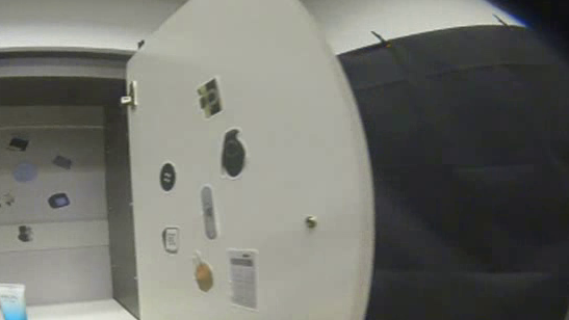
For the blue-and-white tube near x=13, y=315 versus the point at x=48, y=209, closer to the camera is the blue-and-white tube near x=13, y=315.
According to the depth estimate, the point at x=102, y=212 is 73 cm from the camera.
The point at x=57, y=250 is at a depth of 63 cm.
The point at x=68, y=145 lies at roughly 70 cm from the camera.
